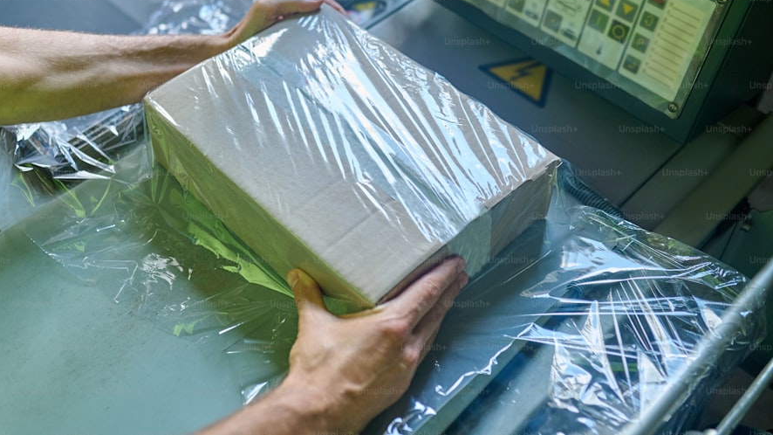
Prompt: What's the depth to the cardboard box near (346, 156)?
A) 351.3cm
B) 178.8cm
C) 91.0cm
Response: C

